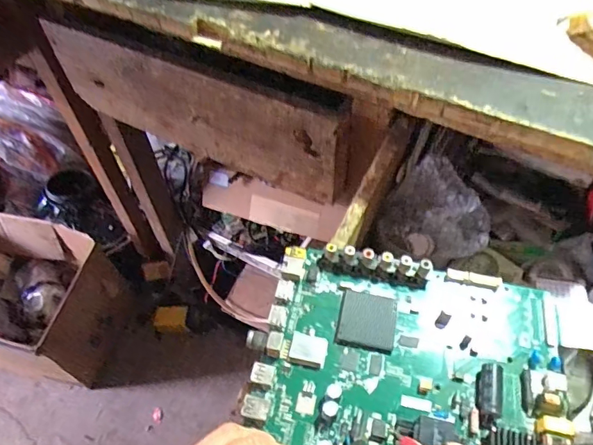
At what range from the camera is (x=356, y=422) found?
0.29 metres

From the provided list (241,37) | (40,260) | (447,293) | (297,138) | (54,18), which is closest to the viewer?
(447,293)

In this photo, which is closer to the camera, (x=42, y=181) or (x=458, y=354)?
(x=458, y=354)

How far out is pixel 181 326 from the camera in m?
1.08

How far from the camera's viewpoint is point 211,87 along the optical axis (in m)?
0.48

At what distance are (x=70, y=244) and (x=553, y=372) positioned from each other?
1.04 metres

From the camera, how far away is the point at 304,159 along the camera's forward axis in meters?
0.49

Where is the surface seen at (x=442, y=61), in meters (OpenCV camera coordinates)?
(0.115, -0.126, 0.357)

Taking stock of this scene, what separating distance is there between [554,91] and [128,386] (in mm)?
1045

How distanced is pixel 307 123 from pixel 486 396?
0.28m

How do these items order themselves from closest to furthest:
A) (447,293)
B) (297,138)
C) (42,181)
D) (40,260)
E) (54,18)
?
(447,293), (297,138), (54,18), (40,260), (42,181)

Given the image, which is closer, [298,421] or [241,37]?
[298,421]

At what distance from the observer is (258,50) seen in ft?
1.25

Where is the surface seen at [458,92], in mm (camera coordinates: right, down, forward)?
(118, -94, 331)

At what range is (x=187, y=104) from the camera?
52.6 cm

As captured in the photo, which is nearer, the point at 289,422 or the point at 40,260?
the point at 289,422

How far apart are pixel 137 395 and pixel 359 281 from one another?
87.9 cm

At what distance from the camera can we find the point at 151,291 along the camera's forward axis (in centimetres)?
117.8

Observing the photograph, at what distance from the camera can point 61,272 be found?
1052 mm

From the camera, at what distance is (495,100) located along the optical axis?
12.77 inches

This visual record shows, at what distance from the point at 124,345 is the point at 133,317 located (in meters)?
0.07

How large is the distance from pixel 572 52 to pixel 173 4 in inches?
13.42

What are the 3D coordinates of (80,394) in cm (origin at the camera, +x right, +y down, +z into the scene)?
(-48.4, 38.4, 102.1)
